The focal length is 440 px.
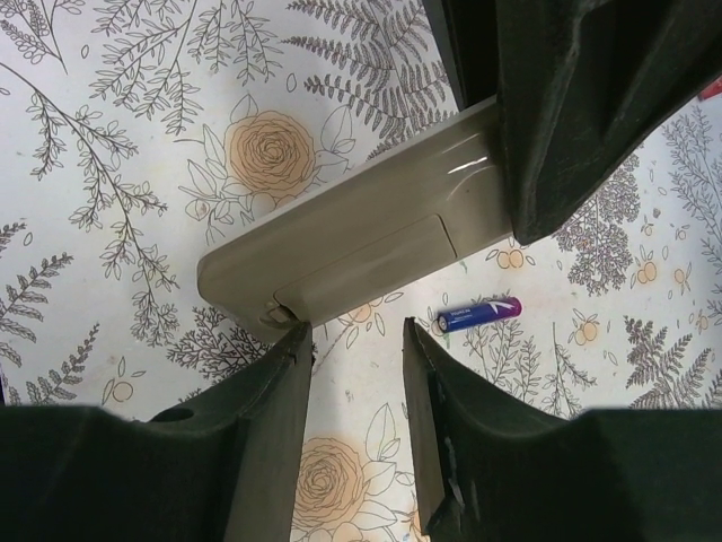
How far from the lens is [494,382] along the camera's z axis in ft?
0.73

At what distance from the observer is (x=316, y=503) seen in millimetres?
190

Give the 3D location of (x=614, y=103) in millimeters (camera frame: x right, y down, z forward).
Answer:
(56, -38, 98)

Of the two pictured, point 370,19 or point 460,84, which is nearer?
point 460,84

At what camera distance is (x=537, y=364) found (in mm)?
231

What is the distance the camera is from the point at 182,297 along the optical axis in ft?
0.59

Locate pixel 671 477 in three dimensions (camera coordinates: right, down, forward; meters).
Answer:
(0.022, 0.014, 0.031)

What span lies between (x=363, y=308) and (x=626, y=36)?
144 millimetres

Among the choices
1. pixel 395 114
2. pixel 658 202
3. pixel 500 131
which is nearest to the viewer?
pixel 500 131

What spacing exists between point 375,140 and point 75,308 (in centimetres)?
14.8

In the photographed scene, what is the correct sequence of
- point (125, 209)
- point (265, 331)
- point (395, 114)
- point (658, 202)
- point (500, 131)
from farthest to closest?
point (658, 202), point (395, 114), point (125, 209), point (265, 331), point (500, 131)

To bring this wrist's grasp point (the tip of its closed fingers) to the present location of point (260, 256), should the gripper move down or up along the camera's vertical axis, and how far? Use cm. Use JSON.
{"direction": "up", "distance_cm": 2.5}

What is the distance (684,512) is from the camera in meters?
0.03

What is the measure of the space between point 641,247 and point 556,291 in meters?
0.07

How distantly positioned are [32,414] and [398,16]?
24.3 cm

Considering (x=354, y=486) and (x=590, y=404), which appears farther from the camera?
(x=590, y=404)

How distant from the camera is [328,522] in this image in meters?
0.19

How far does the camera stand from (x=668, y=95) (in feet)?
0.34

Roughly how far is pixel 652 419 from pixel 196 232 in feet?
0.59

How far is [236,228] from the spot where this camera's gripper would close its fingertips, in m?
0.08

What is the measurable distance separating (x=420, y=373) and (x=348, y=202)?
52mm

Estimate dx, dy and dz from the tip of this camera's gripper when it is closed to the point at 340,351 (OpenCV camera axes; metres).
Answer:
(-0.008, 0.015, 0.050)

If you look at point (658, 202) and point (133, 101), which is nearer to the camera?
point (133, 101)

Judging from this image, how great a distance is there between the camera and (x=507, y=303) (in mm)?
219

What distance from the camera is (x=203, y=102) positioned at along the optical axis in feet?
0.63

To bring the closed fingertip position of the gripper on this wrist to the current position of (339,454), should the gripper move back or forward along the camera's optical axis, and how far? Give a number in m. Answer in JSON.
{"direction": "forward", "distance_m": 0.046}

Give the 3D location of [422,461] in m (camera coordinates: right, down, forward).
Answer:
(0.015, 0.044, 0.105)
